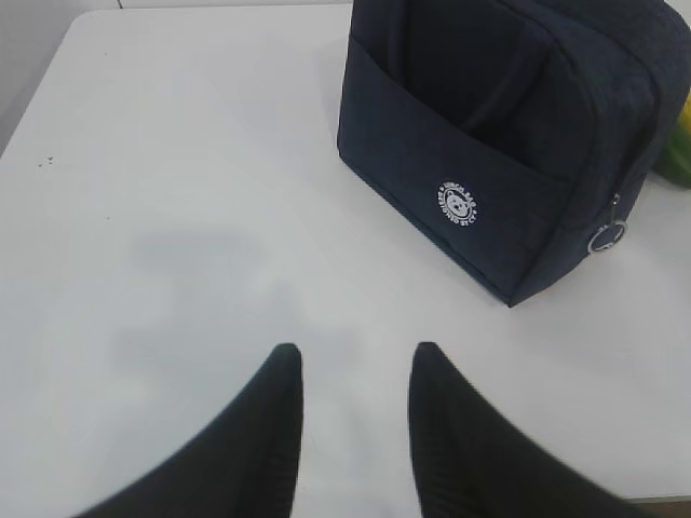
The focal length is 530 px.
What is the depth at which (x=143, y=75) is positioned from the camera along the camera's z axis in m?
0.515

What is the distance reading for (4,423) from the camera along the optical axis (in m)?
0.311

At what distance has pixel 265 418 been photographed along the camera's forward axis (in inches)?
3.35

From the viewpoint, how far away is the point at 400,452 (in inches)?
11.80

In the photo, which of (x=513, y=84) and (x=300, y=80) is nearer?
(x=513, y=84)

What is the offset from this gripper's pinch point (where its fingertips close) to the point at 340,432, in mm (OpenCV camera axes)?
(-6, 75, 187)

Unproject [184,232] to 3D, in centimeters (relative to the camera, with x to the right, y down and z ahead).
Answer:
(-12.0, -0.7, 39.6)

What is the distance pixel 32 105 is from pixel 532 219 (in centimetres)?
44.5

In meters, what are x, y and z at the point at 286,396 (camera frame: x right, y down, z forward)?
(-0.010, 0.027, 0.094)

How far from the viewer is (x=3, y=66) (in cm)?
57.8

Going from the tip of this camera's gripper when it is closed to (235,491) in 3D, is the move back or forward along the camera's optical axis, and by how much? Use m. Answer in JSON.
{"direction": "back", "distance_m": 0.054}

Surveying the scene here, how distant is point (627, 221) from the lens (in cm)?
39.7

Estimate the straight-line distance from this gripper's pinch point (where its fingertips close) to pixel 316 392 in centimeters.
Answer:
20.9

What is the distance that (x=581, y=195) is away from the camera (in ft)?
0.971

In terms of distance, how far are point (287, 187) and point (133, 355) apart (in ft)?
0.553

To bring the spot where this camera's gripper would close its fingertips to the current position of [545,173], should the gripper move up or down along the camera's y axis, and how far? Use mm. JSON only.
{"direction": "up", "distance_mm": 73}

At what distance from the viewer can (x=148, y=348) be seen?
33.9 cm

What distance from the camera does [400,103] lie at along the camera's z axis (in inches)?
13.99

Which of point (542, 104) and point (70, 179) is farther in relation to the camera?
point (70, 179)

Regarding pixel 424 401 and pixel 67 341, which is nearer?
pixel 424 401

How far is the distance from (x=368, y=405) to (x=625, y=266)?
209mm

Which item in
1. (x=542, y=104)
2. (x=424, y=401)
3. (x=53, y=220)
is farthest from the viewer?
(x=53, y=220)

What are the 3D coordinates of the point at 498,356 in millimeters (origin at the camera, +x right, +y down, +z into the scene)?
(96, 73, 335)

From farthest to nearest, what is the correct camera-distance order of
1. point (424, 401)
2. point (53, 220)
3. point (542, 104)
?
point (53, 220) > point (542, 104) > point (424, 401)

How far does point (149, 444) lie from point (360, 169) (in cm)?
24.9

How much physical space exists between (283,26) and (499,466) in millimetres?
562

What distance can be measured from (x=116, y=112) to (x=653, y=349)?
463 mm
